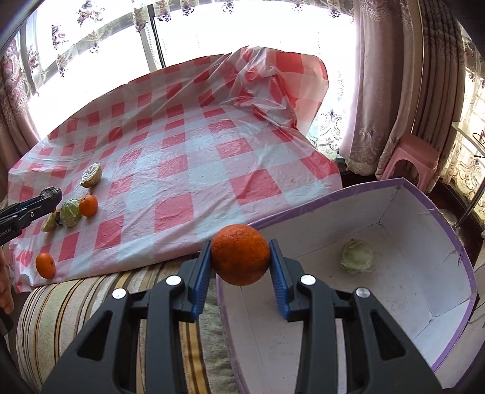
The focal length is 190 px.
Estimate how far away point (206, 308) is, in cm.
16.3
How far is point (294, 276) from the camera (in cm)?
8.3
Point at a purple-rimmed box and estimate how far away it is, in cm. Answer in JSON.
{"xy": [396, 216], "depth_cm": 24.5}
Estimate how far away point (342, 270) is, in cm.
25.0
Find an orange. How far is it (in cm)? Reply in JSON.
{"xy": [239, 251], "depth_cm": 10.0}
